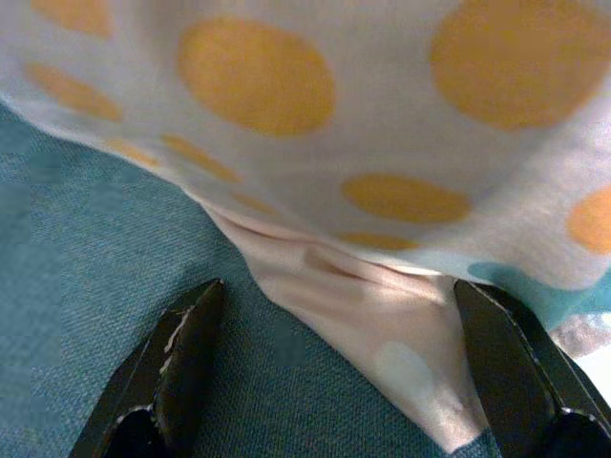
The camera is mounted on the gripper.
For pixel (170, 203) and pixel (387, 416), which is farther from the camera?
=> Farther: pixel (170, 203)
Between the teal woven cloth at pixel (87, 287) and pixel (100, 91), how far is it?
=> About 5.9 cm, straight-line.
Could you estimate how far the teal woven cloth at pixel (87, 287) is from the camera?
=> That's 10.8 cm.
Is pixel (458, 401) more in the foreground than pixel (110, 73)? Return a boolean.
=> False
